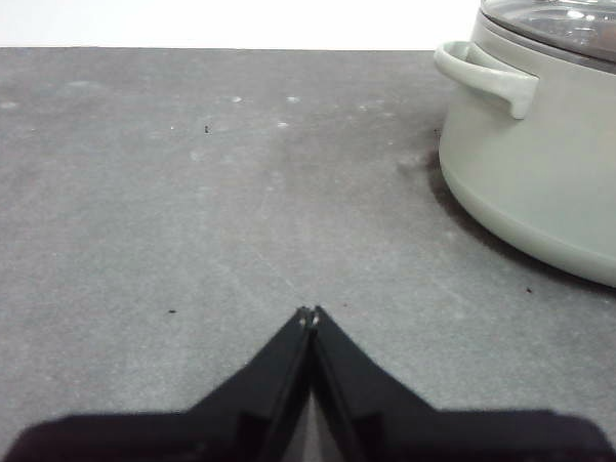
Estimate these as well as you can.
(1) camera to point (84, 196) distance pls
(in millimetres) Leave out the unit.
Solution: 359
(2) Please give distance of point (276, 229) from point (341, 19). (in millimetres) Leave out the unit.
Solution: 471
(3) Can you tell how far point (276, 229) is from the camera (millimetres)? Leave out the unit.
Solution: 335
(4) Measured from the camera, is point (302, 384) farther than point (341, 19)? Answer yes or no.
Solution: no
(5) So how far is point (302, 384) from point (191, 77) (millimetres)? Leave out the unit.
Solution: 539
